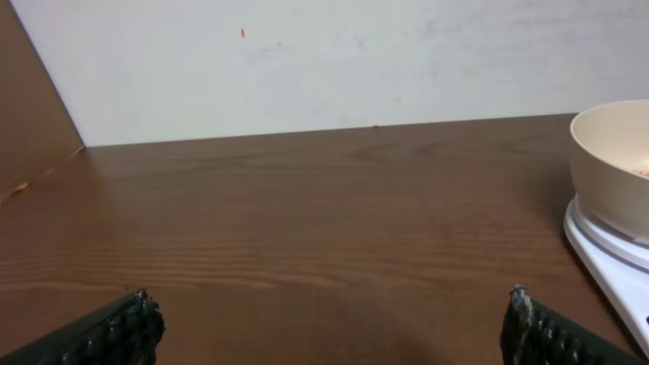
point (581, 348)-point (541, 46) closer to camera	point (581, 348)
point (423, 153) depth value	0.502 meters
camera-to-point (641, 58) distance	0.512 meters
